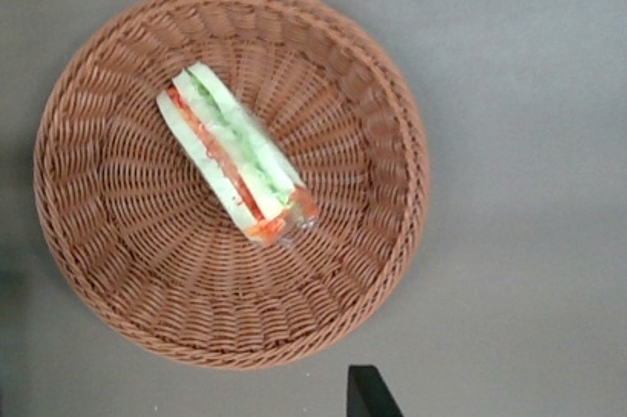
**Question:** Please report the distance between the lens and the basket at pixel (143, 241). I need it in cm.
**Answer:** The depth is 49.5 centimeters.

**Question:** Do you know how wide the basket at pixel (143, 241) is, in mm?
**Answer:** 293 millimeters wide.

